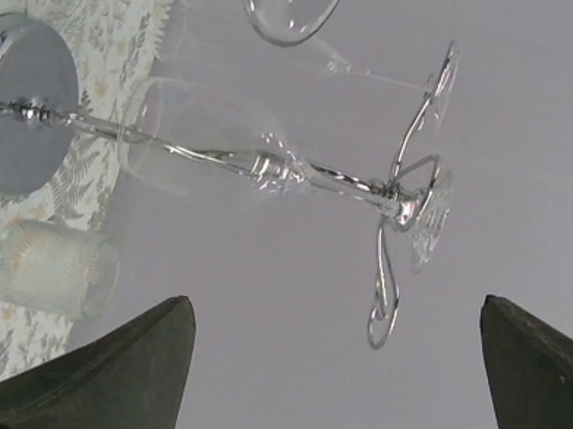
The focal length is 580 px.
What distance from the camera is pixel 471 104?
74.0 cm

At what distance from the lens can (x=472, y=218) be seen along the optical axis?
0.713 metres

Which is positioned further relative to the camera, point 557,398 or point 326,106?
point 326,106

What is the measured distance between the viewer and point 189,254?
2.431 feet

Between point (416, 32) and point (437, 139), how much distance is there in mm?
150

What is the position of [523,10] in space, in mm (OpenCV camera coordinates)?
(321, -276, 756)

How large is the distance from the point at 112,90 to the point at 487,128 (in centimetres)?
46.0

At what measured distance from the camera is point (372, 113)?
749 millimetres

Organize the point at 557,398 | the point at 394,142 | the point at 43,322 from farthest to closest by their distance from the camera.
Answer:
1. the point at 394,142
2. the point at 43,322
3. the point at 557,398

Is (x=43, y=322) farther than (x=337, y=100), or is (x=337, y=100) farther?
(x=337, y=100)

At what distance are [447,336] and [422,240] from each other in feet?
1.255

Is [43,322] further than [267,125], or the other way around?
[267,125]

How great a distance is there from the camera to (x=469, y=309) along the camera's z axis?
0.695m

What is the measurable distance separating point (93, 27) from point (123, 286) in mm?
311

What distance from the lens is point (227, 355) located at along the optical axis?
715mm

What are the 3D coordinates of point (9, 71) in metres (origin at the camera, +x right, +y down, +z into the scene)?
(-0.204, -0.106, 0.450)

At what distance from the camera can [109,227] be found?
747 mm

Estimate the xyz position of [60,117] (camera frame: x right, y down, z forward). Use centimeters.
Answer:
(-18.2, -7.8, 48.9)

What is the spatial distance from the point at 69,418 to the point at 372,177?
2.200 feet

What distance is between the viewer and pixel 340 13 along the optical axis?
0.777 metres

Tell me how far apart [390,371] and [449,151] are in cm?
28.9

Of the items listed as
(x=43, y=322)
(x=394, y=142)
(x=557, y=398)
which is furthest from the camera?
(x=394, y=142)

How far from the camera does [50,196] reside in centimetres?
59.3
